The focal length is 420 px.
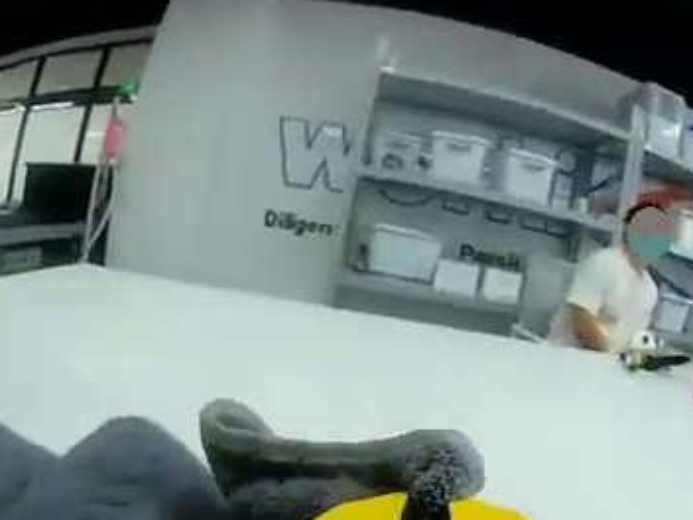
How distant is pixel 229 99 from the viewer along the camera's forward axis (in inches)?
105.91

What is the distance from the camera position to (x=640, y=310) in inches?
55.80

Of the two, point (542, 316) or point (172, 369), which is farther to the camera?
point (542, 316)

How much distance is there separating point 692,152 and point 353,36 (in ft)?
8.071

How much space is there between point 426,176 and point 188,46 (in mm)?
2046

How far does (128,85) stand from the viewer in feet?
10.646

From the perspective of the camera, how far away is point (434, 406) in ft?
1.648

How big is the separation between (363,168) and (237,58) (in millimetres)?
1457

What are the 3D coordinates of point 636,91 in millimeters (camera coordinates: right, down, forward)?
(1856, -1201, 2123)

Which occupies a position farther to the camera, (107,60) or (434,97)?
(107,60)

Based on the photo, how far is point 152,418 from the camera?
358mm

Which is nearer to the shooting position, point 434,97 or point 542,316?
point 542,316

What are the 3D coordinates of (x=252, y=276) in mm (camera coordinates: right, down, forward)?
(-635, 104, 2780)

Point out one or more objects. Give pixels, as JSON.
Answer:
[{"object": "towel", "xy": [331, 469]}]

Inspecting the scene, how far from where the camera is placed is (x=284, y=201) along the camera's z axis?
108.03 inches

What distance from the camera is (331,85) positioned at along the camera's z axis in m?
2.684

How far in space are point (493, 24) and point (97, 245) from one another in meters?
3.222

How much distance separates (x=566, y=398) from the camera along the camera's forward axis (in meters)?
0.581
